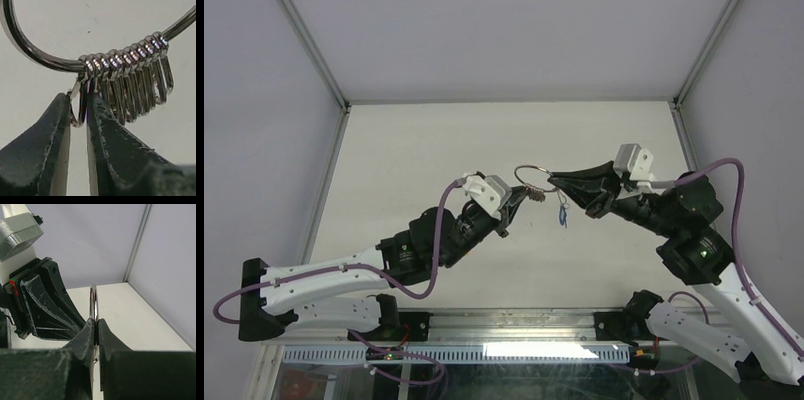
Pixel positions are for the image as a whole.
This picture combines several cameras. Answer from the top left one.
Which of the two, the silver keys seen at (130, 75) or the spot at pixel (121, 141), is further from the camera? That's the silver keys seen at (130, 75).
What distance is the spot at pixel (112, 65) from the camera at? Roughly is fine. Roughly 15 centimeters from the viewpoint.
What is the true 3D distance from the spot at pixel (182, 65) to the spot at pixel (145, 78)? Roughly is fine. Approximately 47 centimeters.
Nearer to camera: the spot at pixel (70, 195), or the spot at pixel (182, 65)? Closer: the spot at pixel (70, 195)
